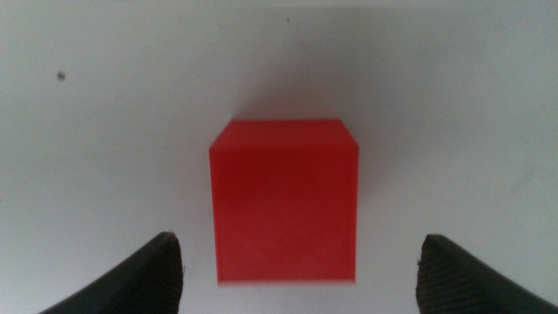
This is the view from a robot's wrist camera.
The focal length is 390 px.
Operator: on the wrist cam picture how far up or down is the red cube from where the fingers aim
(Unit: cm) Answer in JSON. Positive means up.
Robot: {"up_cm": 0.8}
Operator: how far is the red cube off the gripper centerline, left or right? (Unit: cm) Answer in JSON. Use signs: + is right.
Robot: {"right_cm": -0.4}
Operator: By how much should the gripper move forward to bring its tips level with the red cube? (Unit: cm) Answer in JSON.
Robot: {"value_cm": 2.5}
